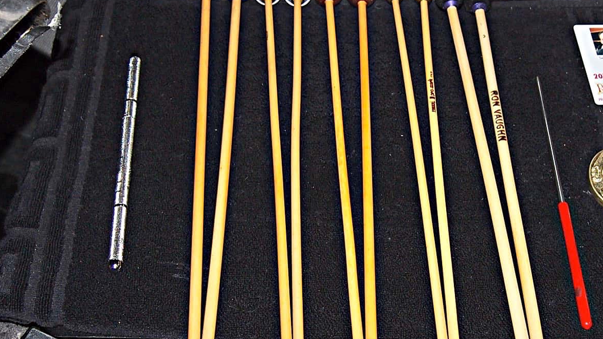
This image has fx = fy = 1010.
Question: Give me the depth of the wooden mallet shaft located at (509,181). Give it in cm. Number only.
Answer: 97.7

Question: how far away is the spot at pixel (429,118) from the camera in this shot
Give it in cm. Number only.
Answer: 102.7

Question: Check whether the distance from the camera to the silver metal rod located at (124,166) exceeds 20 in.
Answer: yep

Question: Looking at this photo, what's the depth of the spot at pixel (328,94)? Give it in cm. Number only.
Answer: 104.2

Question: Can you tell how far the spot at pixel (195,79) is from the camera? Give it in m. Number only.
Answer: 1.036

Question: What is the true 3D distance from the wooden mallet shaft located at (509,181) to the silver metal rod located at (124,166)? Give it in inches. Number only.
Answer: 14.5

